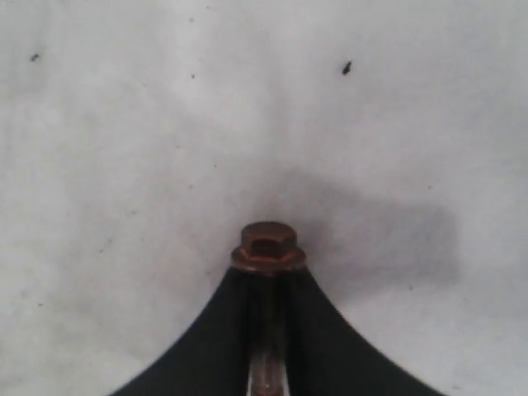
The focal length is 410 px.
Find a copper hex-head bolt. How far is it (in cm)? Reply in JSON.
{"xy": [268, 251], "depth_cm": 10.9}
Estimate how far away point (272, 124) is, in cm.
11.7
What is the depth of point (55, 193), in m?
0.12
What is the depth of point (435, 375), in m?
0.13
